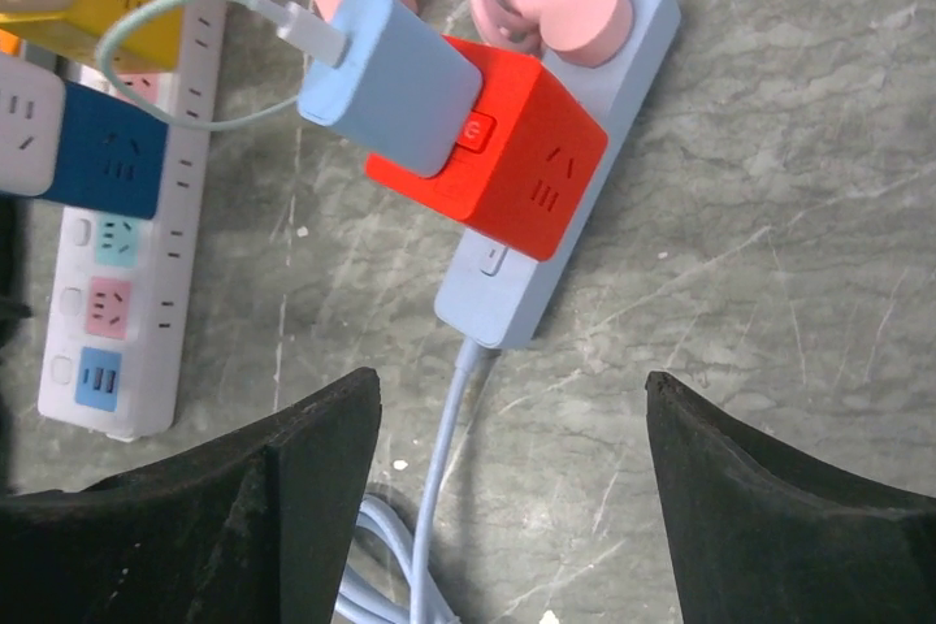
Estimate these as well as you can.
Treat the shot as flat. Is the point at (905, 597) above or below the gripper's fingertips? Below
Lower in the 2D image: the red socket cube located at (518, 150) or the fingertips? The fingertips
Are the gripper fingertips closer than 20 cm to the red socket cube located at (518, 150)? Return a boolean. True
